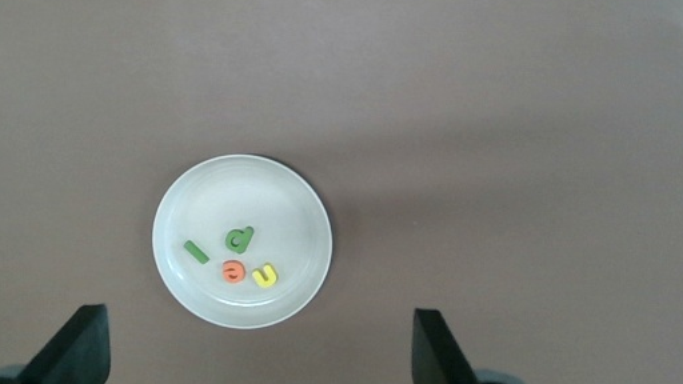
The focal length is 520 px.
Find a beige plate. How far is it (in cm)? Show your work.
Pixel: (270, 196)
Endpoints: (152, 242), (332, 242)
Size in the image = 332 - 152 = 180 px
Physical size ≈ 20.1 cm
Depth = focal length * physical size / size in the image = 520 * 20.1 / 180 = 58.1 cm
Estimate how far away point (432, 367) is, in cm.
12.4
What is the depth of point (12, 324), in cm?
62.3
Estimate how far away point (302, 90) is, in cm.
57.1
